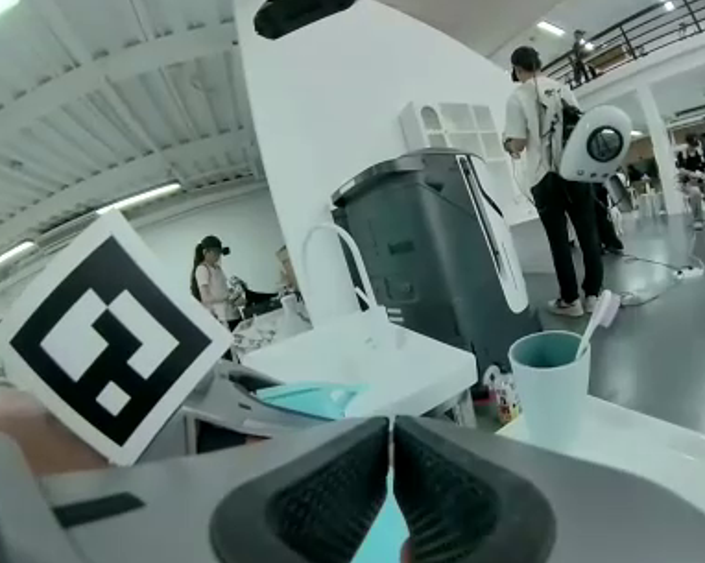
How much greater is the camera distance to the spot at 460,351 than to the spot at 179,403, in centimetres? Close to 39.4 cm.
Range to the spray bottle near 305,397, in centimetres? 17.6 cm or so.
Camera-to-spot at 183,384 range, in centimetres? Roughly 9.1 cm.
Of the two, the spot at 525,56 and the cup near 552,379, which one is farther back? The spot at 525,56, I'd say.
